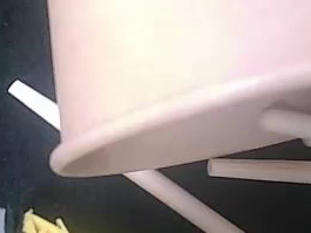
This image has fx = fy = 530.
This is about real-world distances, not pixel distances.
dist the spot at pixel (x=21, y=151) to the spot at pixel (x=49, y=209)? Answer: 1.7cm
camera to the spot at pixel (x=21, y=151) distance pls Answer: 14.0cm
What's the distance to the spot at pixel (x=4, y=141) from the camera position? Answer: 14.0cm
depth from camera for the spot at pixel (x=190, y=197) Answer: 14.1cm
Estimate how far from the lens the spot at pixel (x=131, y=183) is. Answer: 14.3cm
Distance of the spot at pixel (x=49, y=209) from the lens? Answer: 13.9cm
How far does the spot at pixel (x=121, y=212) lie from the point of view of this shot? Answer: 14.2cm
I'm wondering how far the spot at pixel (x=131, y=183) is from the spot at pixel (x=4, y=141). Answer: 3.6cm
